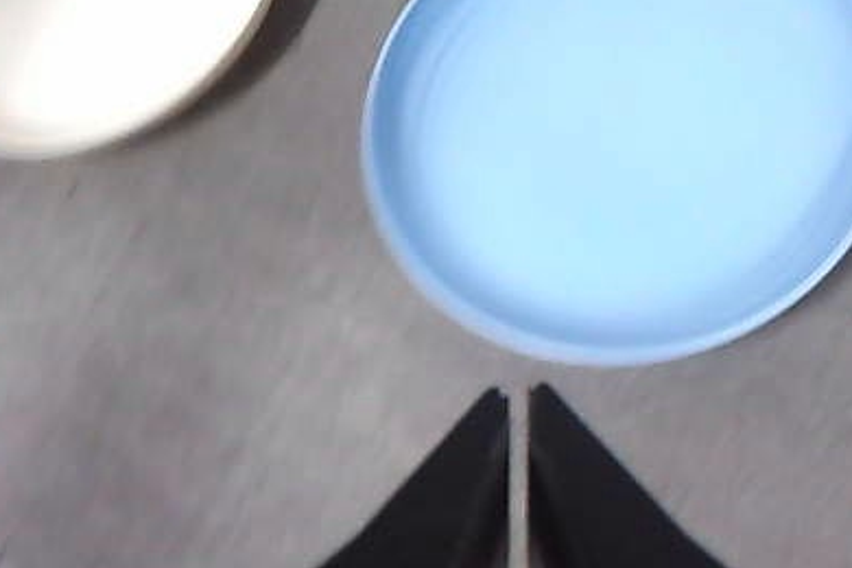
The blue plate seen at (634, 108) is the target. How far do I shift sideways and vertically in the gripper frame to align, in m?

0.048 m to the right and 0.041 m down.

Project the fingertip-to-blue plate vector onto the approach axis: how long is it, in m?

Roughly 0.269 m.

